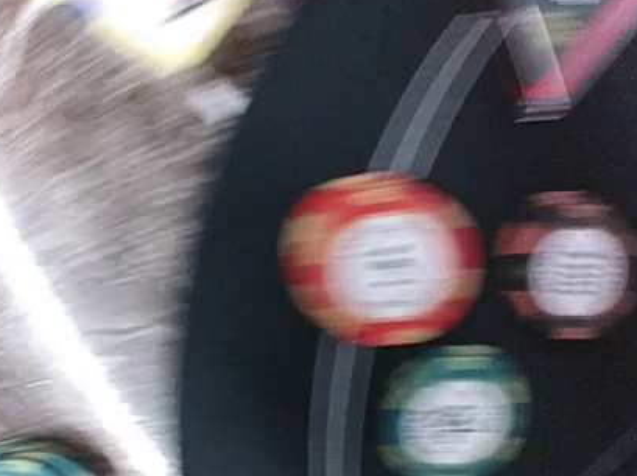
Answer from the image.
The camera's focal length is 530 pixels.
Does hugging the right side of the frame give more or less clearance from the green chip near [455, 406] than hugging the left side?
less
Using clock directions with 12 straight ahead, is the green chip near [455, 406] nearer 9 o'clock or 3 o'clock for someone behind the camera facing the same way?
3 o'clock
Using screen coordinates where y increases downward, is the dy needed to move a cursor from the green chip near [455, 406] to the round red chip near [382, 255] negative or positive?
negative
